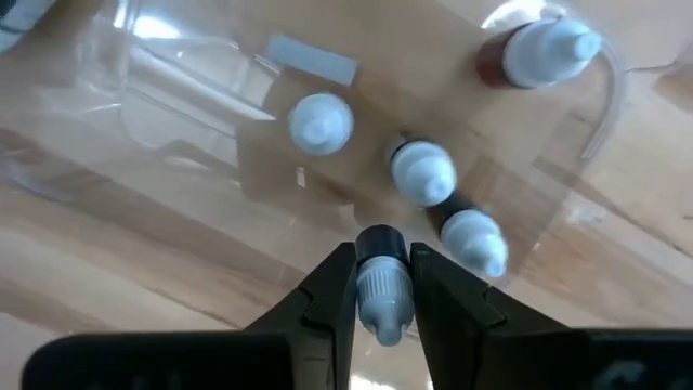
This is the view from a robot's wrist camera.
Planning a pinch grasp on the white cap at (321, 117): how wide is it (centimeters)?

About 2 cm across.

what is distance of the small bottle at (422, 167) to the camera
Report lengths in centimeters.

It's about 10 cm away.

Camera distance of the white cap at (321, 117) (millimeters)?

The depth is 94 mm.

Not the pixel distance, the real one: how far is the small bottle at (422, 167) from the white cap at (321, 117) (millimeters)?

Approximately 31 mm.

